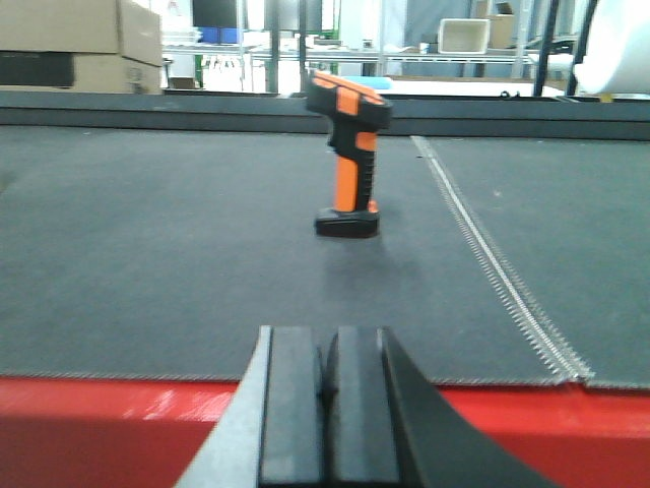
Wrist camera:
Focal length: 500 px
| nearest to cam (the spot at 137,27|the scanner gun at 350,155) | The scanner gun at 350,155. |
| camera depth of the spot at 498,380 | 0.34 m. |
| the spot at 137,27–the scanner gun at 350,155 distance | 1.14 m. |
